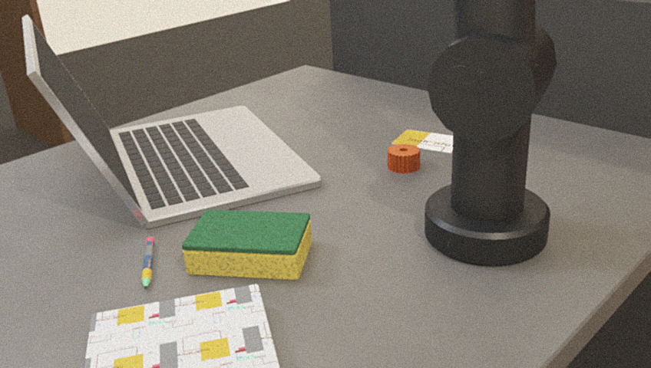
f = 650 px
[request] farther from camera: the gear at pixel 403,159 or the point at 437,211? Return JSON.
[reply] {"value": "gear at pixel 403,159"}
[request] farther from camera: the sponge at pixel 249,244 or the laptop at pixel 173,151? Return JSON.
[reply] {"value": "laptop"}
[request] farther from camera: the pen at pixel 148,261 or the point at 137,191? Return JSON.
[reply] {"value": "point at 137,191"}
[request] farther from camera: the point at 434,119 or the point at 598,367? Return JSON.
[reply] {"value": "point at 598,367"}
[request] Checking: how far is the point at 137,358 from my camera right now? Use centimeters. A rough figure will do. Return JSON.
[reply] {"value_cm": 47}
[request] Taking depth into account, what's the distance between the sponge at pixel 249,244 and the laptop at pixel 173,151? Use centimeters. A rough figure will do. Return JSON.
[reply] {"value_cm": 31}
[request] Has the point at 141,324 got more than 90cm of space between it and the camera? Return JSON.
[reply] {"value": false}
